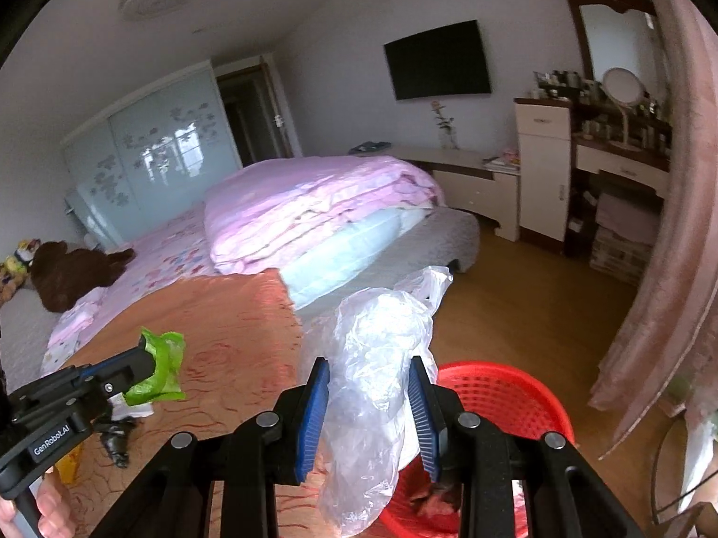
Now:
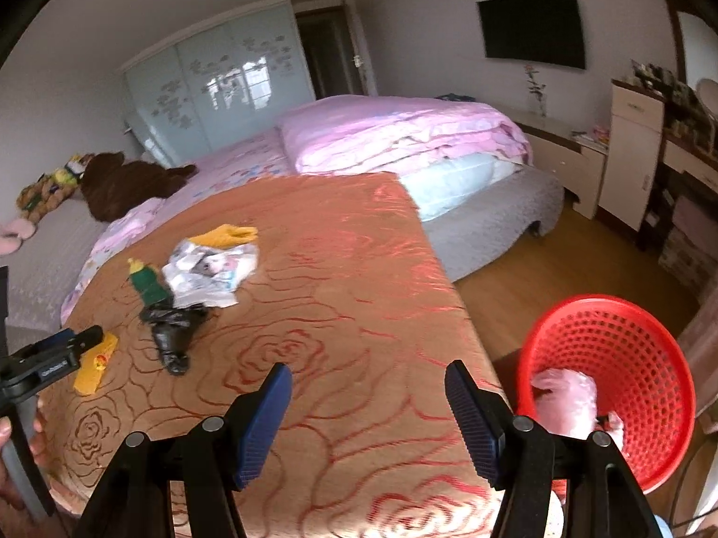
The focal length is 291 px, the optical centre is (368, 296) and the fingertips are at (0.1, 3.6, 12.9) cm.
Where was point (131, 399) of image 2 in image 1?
[98, 486]
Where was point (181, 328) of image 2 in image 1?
[119, 435]
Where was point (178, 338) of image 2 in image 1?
[119, 442]
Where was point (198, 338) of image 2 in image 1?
[132, 441]
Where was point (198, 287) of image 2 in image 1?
[126, 402]
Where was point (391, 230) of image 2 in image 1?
[260, 341]
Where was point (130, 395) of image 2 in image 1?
[96, 483]
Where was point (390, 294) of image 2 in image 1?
[249, 403]
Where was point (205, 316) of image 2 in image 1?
[134, 425]
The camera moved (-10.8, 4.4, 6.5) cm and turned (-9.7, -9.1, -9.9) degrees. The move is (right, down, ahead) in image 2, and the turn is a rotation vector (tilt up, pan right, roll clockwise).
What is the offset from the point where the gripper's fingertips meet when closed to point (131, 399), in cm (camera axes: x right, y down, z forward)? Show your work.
Same point in image 1: (98, 486)
Lens distortion: too large to triangulate
Depth by eye ~ 18.4 cm
Right of the camera ~ -21.5 cm
Down from the camera ~ 9.3 cm
From the fingertips = (right, down, depth) - fingertips = (-21.5, 9.3, 18.4) - (0.1, 3.6, 12.9) = (-21.6, 5.7, 5.5) cm
Between the fingers? no
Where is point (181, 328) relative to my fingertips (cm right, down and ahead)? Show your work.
Same point in image 1: (119, 435)
Lens distortion: too large to triangulate
Depth by eye ~ 20.5 cm
Right of the camera ~ -15.6 cm
Down from the camera ~ 2.7 cm
From the fingertips = (right, down, depth) - fingertips = (-15.6, 2.7, 20.5) - (0.1, 3.6, 12.9) = (-15.7, -0.9, 7.6) cm
Between the fingers? no
